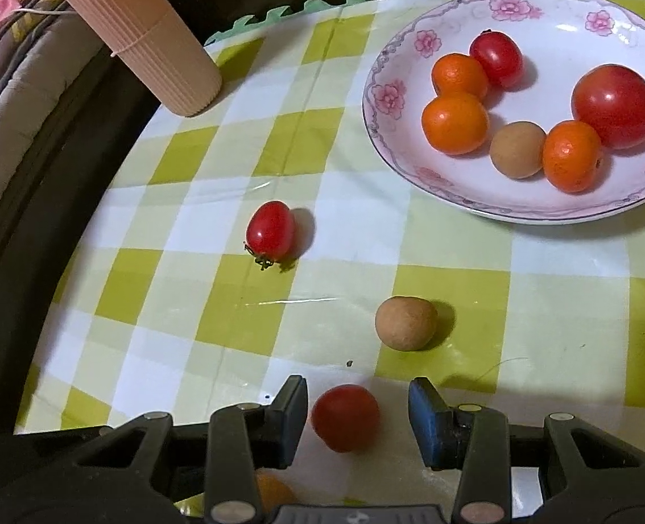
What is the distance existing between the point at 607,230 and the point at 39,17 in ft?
1.591

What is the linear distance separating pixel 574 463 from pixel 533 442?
0.022 meters

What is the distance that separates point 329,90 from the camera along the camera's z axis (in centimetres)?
29.1

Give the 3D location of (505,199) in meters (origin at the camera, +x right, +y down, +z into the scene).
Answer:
(0.085, -0.030, 0.184)

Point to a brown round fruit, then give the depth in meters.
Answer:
[405, 322], 0.173 meters

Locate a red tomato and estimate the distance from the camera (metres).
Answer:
[345,418], 0.154 metres

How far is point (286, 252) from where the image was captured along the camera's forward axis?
0.230m

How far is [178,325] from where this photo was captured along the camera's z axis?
251 millimetres

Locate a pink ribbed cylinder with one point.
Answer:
[137, 25]

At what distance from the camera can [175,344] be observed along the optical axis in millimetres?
246

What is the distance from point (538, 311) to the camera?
0.167 metres

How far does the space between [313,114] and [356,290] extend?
0.141 meters

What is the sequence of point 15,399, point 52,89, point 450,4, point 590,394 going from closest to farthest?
point 590,394
point 450,4
point 15,399
point 52,89

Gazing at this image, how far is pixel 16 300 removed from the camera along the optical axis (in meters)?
0.309

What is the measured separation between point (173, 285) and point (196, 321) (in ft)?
0.122

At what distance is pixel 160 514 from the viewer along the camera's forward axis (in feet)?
0.167

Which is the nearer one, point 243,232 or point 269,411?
point 269,411

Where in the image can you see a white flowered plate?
[552,25]

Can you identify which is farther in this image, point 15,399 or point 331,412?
point 15,399

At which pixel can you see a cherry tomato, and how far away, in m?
(271, 230), 0.226 m

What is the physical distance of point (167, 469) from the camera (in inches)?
2.91

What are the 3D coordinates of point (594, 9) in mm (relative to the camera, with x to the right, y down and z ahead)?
(162, -160, 187)
